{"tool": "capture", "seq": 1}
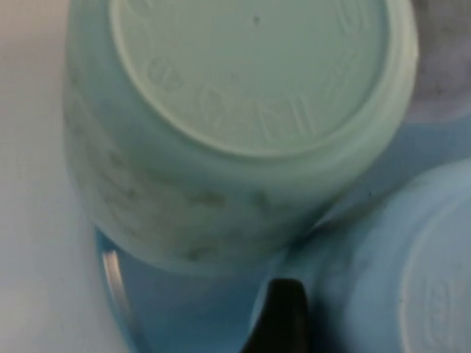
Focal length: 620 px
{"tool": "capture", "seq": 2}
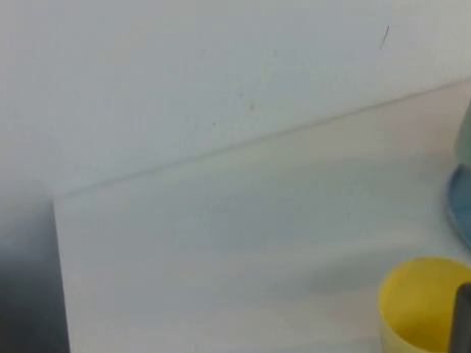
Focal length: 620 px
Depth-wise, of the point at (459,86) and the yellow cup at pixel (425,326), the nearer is the yellow cup at pixel (425,326).
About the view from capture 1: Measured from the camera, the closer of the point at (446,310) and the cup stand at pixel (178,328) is the point at (446,310).
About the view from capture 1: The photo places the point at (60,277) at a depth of 24.8 centimeters.
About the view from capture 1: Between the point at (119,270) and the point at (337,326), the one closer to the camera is the point at (337,326).
